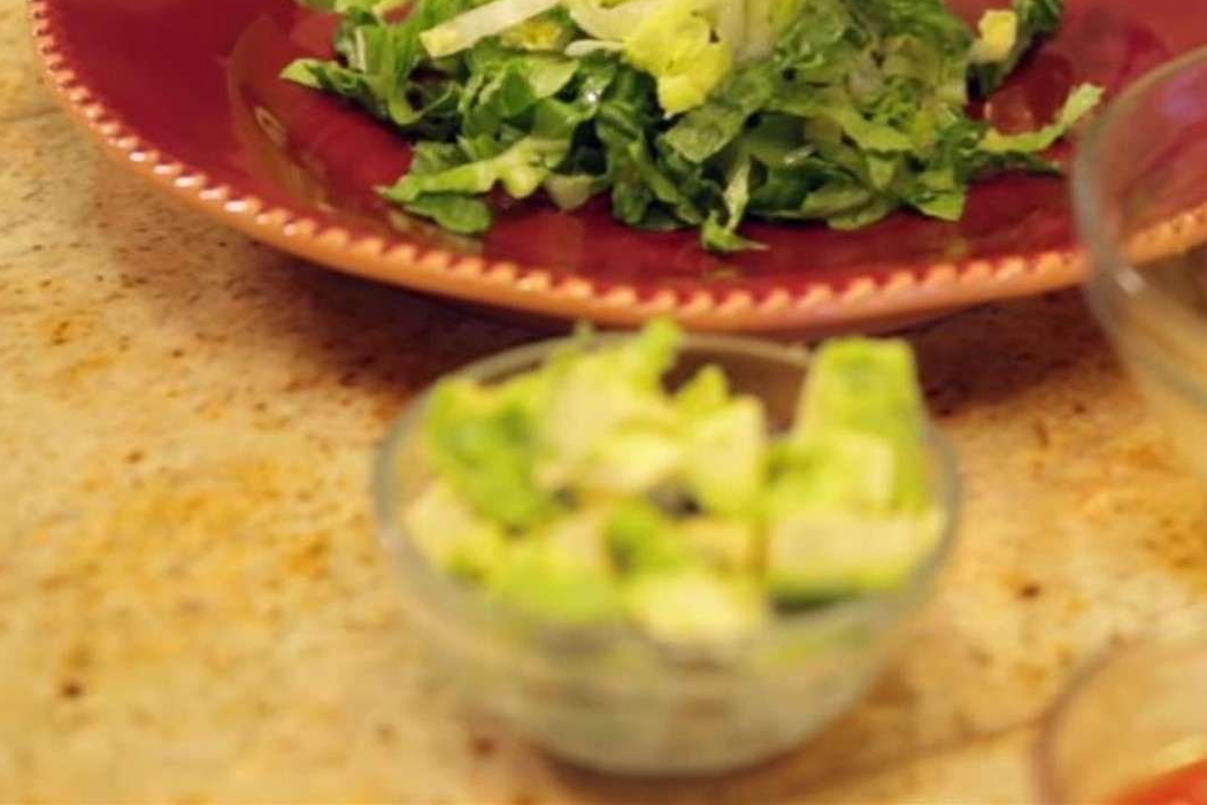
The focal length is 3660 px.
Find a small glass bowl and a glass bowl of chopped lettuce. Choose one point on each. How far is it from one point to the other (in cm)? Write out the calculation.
Small glass bowl: at (625, 665), depth ≈ 60.8 cm
Glass bowl of chopped lettuce: at (666, 539), depth ≈ 61.0 cm
Difference in the image plane ≈ 2.2 cm
Depth difference = 61.0 - 60.8 = 0.2 cm
Distance = √(difference in the image plane² + depth difference²) = √(2.2² + 0.2²) = 2.2 cm
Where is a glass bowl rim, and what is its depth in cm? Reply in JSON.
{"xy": [631, 634], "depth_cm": 60.6}
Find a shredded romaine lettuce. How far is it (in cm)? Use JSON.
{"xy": [686, 52], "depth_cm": 79.2}
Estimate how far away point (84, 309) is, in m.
0.780
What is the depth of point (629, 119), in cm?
79.1
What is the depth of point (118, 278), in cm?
79.2
